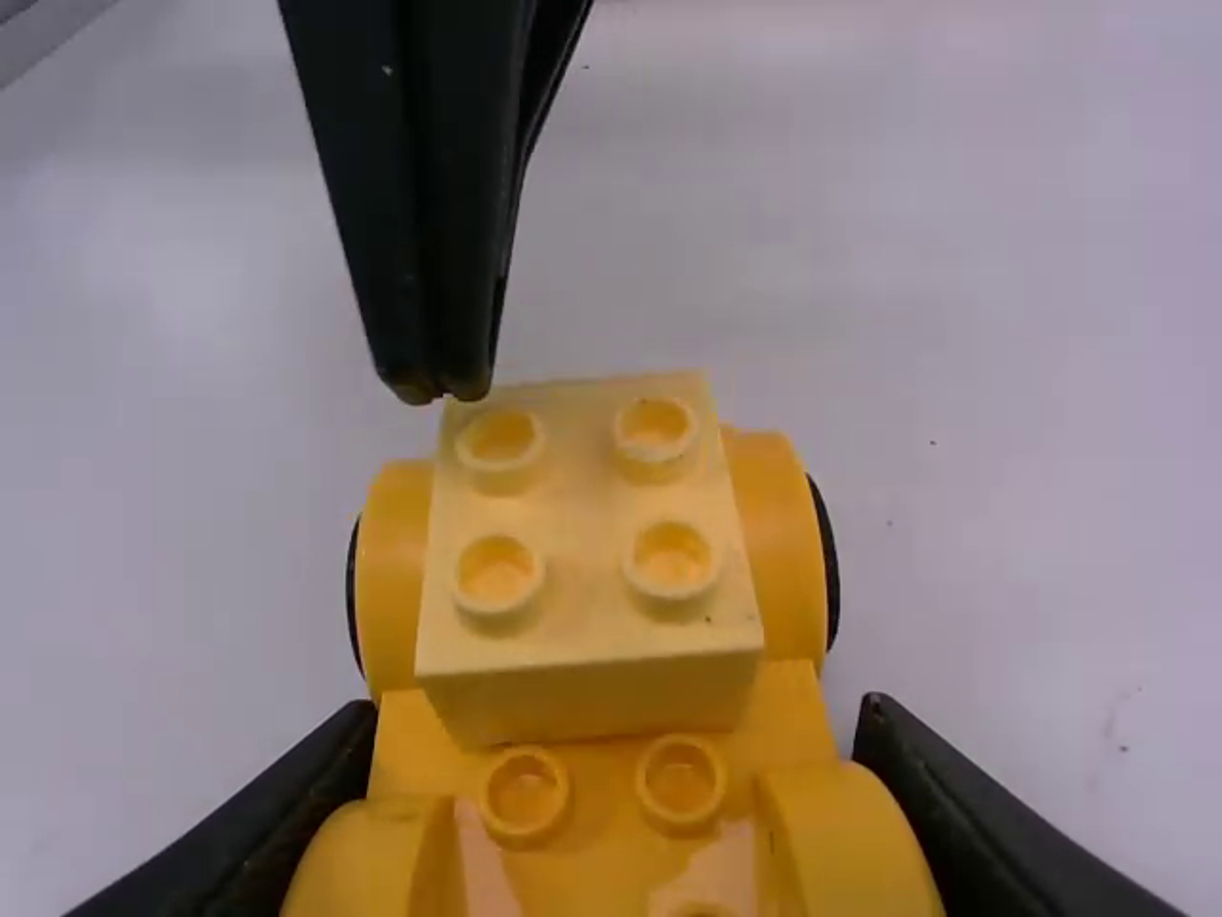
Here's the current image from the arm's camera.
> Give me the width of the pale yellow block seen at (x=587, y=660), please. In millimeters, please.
Around 33 millimeters across.
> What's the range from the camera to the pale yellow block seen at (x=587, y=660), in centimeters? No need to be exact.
Its depth is about 7 centimeters.
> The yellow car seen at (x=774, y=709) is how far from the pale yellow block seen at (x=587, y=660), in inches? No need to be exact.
My estimate is 1 inch.
